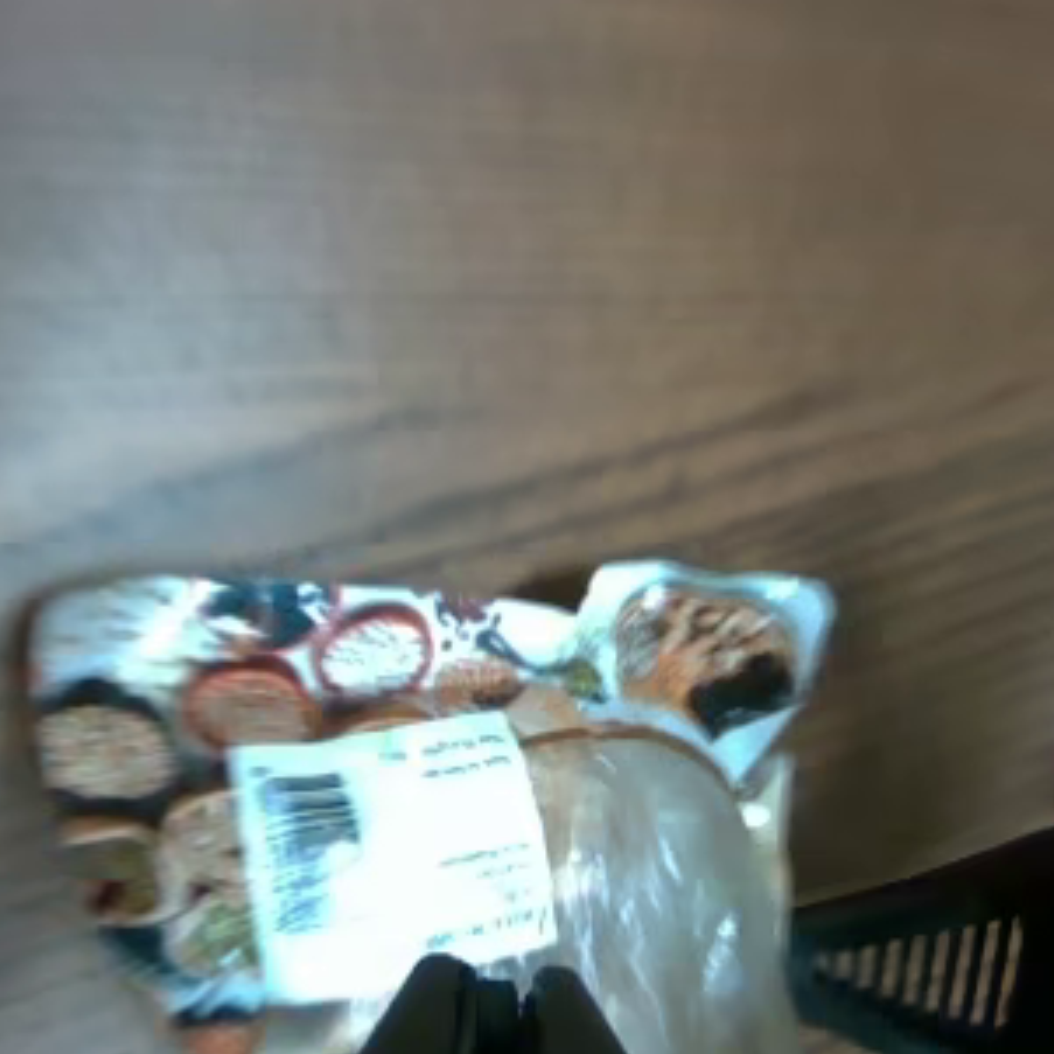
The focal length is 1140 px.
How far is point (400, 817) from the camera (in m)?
0.190
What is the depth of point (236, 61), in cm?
19.7
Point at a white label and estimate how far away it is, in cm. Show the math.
Position in the image: (393, 828)
Endpoints: (251, 880), (541, 832)
Size in the image = √((541 − 251)² + (880 − 832)²) = 294 px
True size ≈ 4.9 cm
Depth = focal length × true size ÷ size in the image = 1140 × 4.9 ÷ 294 = 19.0 cm
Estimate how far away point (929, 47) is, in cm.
27.0
